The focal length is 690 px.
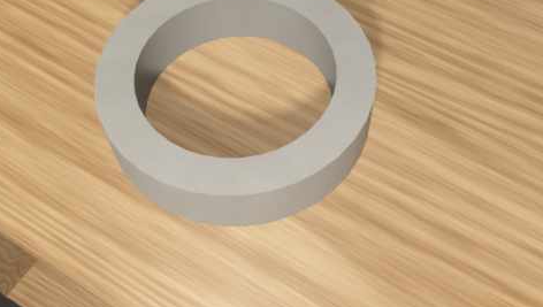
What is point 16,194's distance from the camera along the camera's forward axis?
26.0 cm

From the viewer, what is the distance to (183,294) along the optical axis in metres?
0.238

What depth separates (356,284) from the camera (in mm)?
239

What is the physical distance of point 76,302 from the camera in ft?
1.584

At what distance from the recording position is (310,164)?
0.236m

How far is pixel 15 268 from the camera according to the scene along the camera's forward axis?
48.0 centimetres

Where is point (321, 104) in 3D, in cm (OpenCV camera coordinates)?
(2.0, -2.0, 27.9)

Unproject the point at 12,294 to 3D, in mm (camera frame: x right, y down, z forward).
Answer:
(-183, 99, 487)

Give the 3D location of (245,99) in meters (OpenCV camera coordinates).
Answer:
(-0.011, -0.022, 0.281)

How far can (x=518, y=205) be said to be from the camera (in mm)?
253

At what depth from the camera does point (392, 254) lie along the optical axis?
0.801ft

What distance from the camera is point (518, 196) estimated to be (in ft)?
0.836
